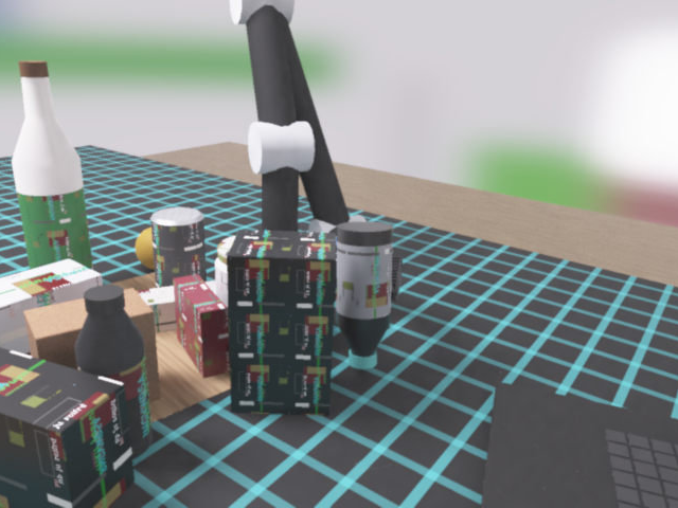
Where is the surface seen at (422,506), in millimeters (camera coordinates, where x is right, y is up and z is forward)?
(65, -200, 453)

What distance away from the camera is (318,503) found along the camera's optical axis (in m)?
0.450

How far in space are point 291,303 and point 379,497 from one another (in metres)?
0.176

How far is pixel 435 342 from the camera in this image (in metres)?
0.696

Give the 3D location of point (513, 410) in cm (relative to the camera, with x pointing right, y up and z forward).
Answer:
(16.8, -15.1, 55.6)

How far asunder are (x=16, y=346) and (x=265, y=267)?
298mm

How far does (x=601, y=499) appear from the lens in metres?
0.454

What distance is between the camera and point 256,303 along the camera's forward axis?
19.92 inches

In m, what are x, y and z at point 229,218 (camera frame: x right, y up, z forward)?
(-0.214, 0.069, 1.109)

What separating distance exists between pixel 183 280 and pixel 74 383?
0.229 meters

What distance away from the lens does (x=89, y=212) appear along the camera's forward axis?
1108 millimetres

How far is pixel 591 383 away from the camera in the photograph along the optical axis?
2.061ft

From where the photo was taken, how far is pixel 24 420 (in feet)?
1.250

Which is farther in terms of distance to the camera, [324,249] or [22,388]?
[324,249]

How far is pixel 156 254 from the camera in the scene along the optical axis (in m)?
0.720

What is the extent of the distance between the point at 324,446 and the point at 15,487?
0.245m

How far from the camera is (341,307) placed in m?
0.589

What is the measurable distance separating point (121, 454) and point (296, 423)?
163 millimetres

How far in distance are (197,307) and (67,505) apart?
0.227 metres
